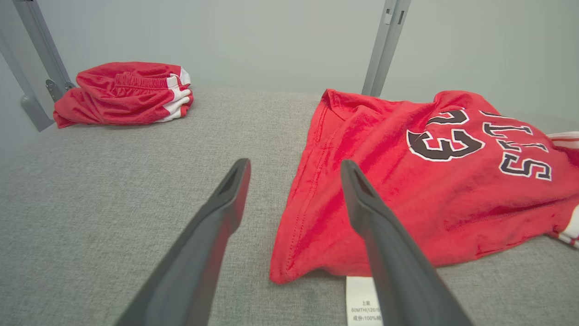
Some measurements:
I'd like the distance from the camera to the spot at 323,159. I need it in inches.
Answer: I'd say 9.7 in.
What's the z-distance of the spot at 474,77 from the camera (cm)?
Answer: About 69.9 cm from the camera.
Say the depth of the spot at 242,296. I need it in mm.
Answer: It's 153 mm away.
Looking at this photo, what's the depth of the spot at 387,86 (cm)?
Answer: Maybe 73.0 cm.
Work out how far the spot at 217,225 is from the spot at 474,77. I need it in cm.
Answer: The distance is about 93.7 cm.
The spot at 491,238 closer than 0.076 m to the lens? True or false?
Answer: False
